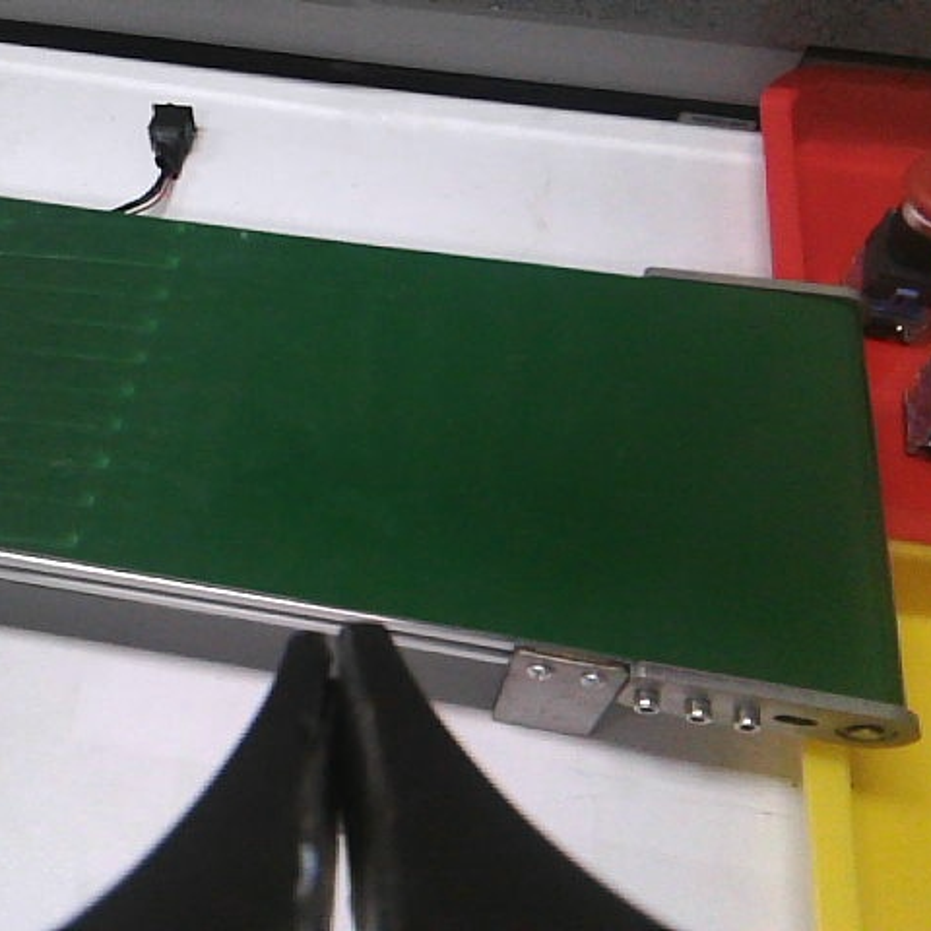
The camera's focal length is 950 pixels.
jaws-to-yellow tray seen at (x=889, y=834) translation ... right: 0.180 m / down: 0.159 m / forward: 0.147 m
